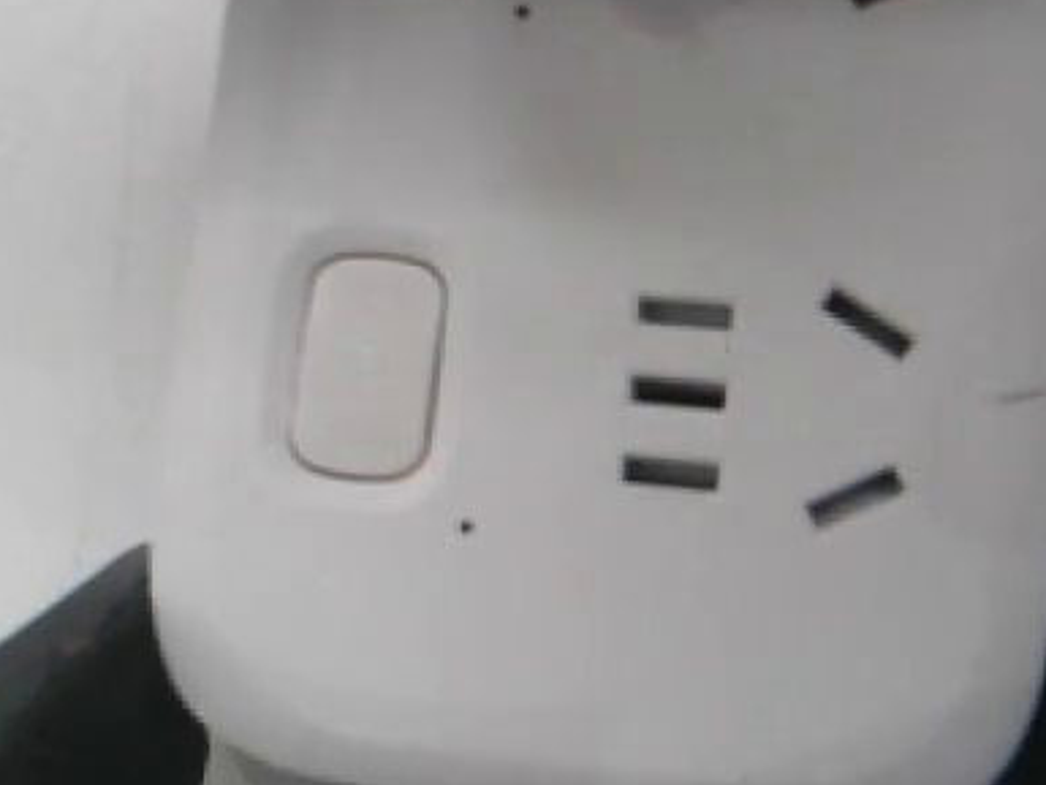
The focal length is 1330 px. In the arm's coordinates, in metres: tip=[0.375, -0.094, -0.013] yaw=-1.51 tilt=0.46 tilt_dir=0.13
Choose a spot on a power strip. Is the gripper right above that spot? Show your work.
Power strip: at (623, 642)
Where the gripper would land: (608, 692)
Error right in the picture ≈ 0.001 m
Error up in the picture ≈ 0.008 m
Picture right, in the arm's axes = (cos(yaw), sin(yaw)) = (cos(-1.51), sin(-1.51)) = (0.061, -0.998)
Picture up, in the arm's axes = (-sin(yaw), cos(yaw)) = (0.998, 0.061)
Move = error right * picture right + error up * picture up = 0.001 * (0.061, -0.998) + 0.008 * (0.998, 0.061) = (0.008, -0.001) m
Target = tip + move = (0.375, -0.094) + (0.008, -0.001) = (0.383, -0.095) m
Length of the move = sqrt(0.008^2 + (-0.001)^2) = 0.008 m
Lined up (within 0.02 m)? 0.008 < 0.02, so yes
